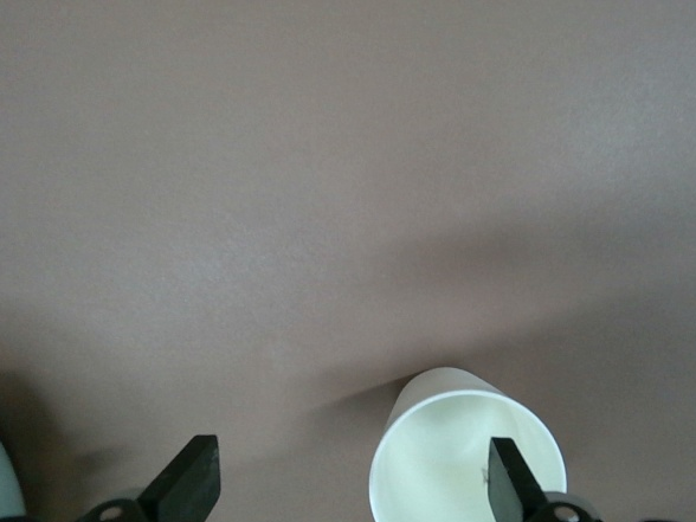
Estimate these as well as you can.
- Are my fingertips within 300 mm of the white cup at x=440, y=468? Yes or no?
- yes
